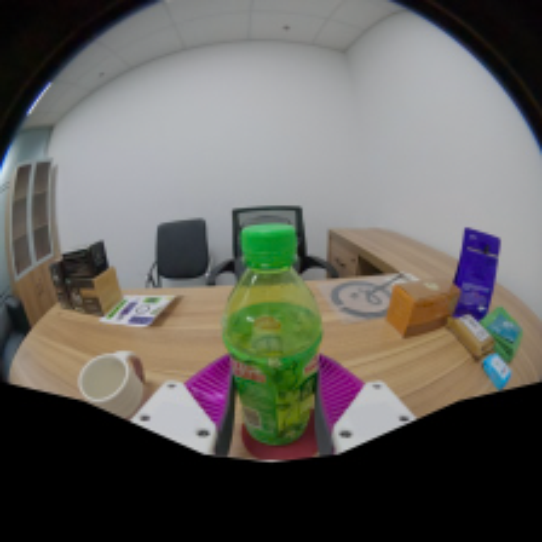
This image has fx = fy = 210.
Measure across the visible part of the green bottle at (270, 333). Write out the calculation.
Actual size ≈ 5.0 cm
Edge pixels: (223, 333), (320, 333)
Size in the image = 320 − 223 = 97 px
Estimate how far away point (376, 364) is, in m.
0.252
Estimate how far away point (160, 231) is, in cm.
126.3
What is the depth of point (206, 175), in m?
1.394
